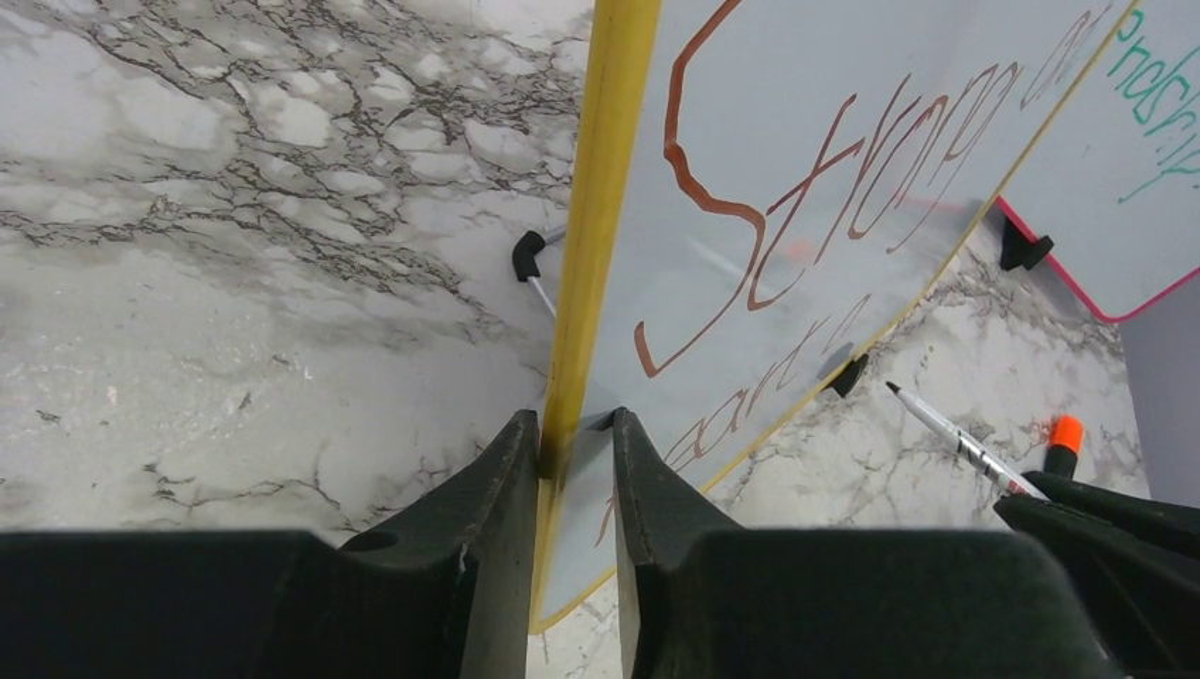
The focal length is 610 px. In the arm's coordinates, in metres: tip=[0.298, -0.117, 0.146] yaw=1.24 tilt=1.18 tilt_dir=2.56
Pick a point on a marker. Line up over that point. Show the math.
Marker: pixel (1002, 474)
Where the gripper would land: (423, 454)
Offset right in the image ≈ 0.228 m
Offset up in the image ≈ -0.009 m
Image right, in the arm's axes = (cos(yaw), sin(yaw)) = (cos(1.24), sin(1.24)) = (0.325, 0.946)
Image up, in the arm's axes = (-sin(yaw), cos(yaw)) = (-0.946, 0.325)
Move = offset right × image right + offset up × image up = 0.228 × (0.325, 0.946) + (-0.009) × (-0.946, 0.325) = (0.083, 0.213) m
Target = tip + move = (0.298, -0.117) + (0.083, 0.213) = (0.381, 0.096) m
Distance to move = √(0.083² + 0.213²) = 0.229 m
Already lined up (within 0.02 m)? 0.229 ≥ 0.02, so no
